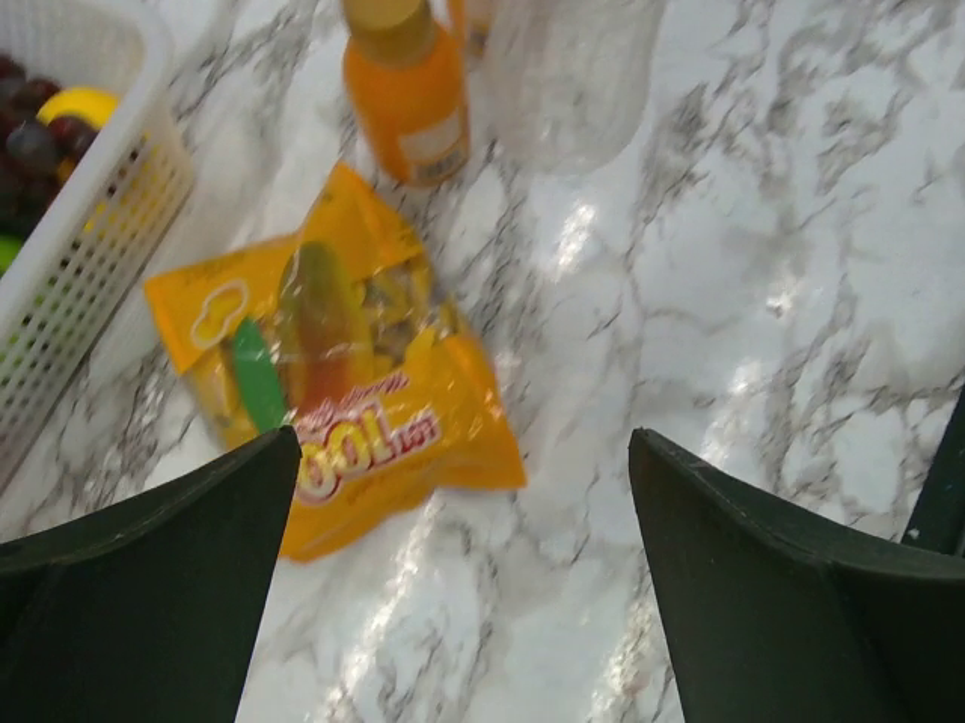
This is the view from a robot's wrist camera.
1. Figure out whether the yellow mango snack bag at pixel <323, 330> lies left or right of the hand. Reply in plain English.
The lateral correction needed for the yellow mango snack bag at pixel <323, 330> is to the left.
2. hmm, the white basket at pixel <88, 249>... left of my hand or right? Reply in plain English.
Relative to the end effector, the white basket at pixel <88, 249> falls on the left.
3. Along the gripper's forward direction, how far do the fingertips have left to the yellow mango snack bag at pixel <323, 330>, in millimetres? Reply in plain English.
The fingertips would come level with the yellow mango snack bag at pixel <323, 330> after a forward move of 108 millimetres.
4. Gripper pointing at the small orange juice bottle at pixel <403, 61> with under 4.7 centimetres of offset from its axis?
yes
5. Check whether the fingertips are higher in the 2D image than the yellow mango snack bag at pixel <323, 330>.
No.
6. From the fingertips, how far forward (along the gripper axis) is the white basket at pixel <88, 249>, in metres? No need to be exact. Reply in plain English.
Measured along the approach axis, the fingertips are short of the white basket at pixel <88, 249> by 0.15 metres.
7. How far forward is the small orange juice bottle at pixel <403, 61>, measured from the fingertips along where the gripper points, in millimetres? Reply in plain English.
The approach depth from the fingertips to the small orange juice bottle at pixel <403, 61> is about 202 millimetres.
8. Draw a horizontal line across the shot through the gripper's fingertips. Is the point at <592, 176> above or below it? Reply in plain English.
The point at <592, 176> appears above the gripper's fingertips in the shot.
